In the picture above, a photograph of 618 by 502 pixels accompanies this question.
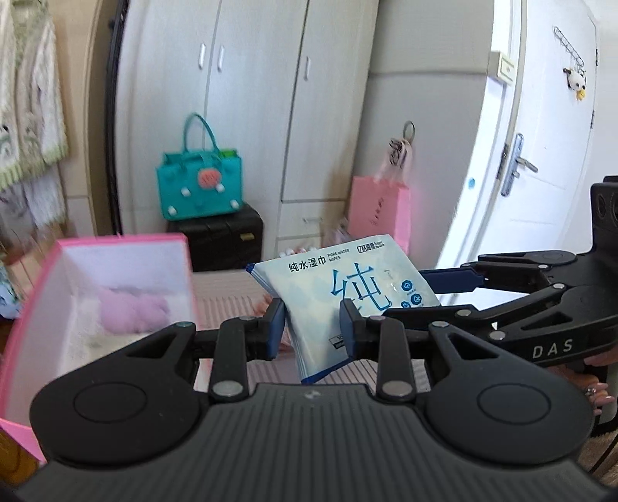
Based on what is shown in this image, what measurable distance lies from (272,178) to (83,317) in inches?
39.06

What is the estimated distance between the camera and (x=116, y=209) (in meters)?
0.982

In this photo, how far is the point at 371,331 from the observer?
10.7cm

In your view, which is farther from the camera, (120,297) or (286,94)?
(286,94)

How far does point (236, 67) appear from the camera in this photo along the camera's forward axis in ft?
3.042

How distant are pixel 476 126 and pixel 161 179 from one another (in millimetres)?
992

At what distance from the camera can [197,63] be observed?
2.816ft

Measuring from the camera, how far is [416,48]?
0.890 m

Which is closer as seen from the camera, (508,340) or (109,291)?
(508,340)

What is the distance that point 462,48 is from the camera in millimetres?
687

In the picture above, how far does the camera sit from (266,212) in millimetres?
1283

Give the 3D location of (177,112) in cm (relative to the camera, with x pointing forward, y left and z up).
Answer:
(91.6, 49.6, 46.4)

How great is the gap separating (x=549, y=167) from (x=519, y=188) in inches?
9.70

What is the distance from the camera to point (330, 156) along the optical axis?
128.6 centimetres

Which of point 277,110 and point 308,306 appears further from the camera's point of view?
point 277,110

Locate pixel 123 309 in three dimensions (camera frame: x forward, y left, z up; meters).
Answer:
(0.316, 0.250, -0.095)

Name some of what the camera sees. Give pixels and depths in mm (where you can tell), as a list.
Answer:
- wardrobe (251,116): 1048 mm
- pink box (181,270)
- wipes pack (347,294)

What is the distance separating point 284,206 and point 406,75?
786 millimetres
